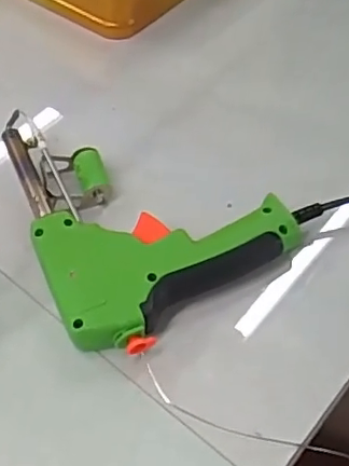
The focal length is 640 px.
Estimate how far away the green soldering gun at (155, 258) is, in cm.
40.8
